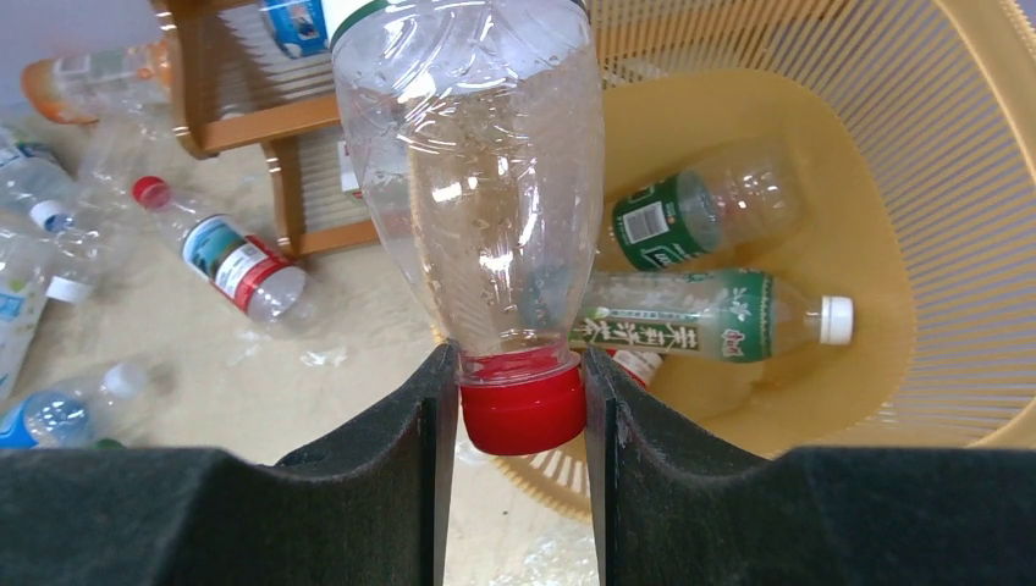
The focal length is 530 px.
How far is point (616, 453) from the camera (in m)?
0.089
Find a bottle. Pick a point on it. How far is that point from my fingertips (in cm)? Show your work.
Where the fingertips would meet: pixel (522, 356), depth ≈ 15.0 cm
Bottle: pixel (469, 103), depth ≈ 12.1 cm
Forward = object depth - fingertip depth = 12.1 - 15.0 = -2.9 cm
Right of the fingertips ≈ -1.2 cm
Down from the fingertips ≈ -6.1 cm
Total distance = √(forward² + right² + down²) = √((-2.9)² + (-1.2)² + (-6.1)²) = 6.9 cm
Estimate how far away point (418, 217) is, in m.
0.125
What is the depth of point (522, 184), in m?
0.125
